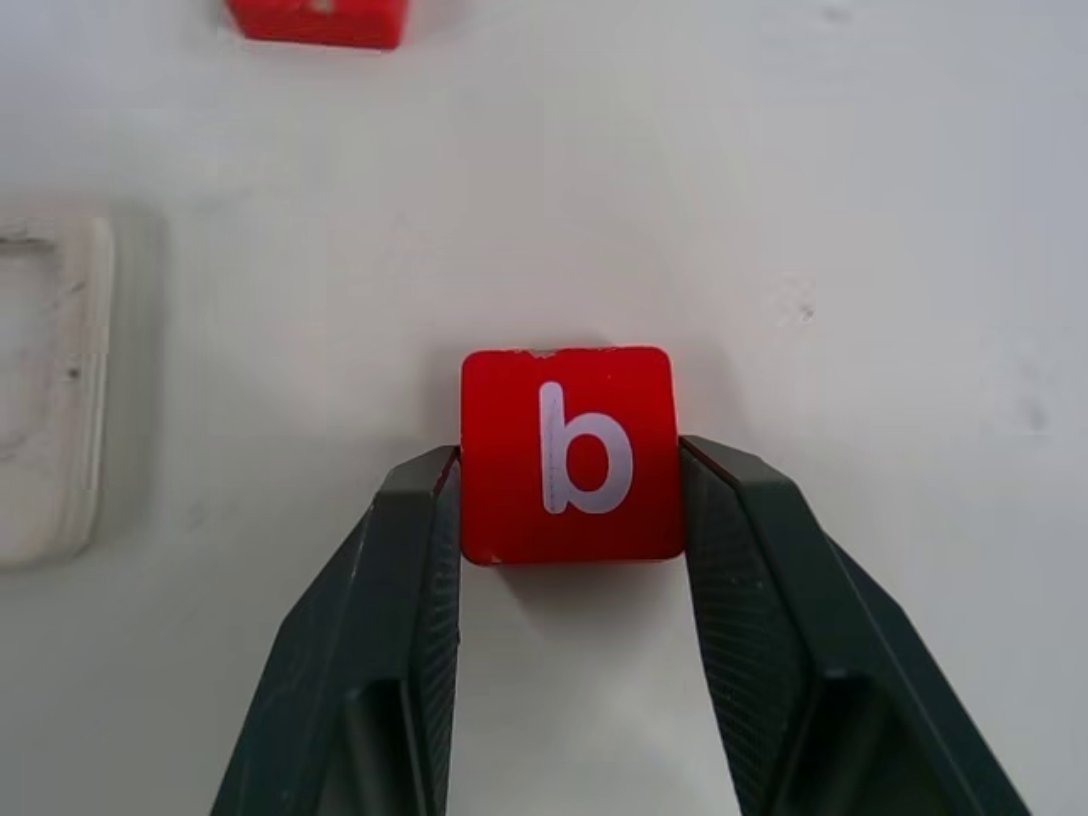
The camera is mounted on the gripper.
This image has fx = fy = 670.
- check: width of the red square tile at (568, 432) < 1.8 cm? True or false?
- False.
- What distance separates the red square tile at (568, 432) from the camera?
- The camera is 9.8 cm from the red square tile at (568, 432).
